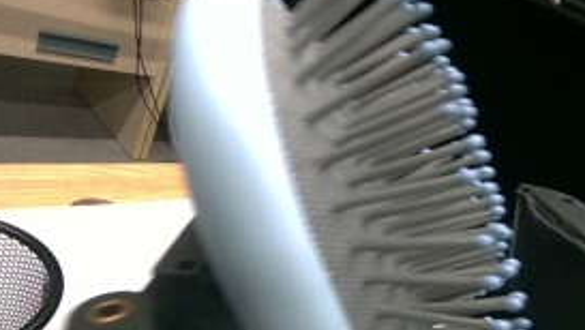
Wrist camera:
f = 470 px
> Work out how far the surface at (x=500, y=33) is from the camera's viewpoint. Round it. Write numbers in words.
one hundred twelve centimetres
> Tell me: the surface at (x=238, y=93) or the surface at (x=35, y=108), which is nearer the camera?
the surface at (x=238, y=93)
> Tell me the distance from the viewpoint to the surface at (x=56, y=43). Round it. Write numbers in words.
one hundred thirty-seven centimetres
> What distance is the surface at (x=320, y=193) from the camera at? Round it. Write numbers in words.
eight centimetres
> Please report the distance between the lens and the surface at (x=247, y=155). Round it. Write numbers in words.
seven centimetres
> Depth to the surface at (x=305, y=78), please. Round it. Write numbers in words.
eight centimetres
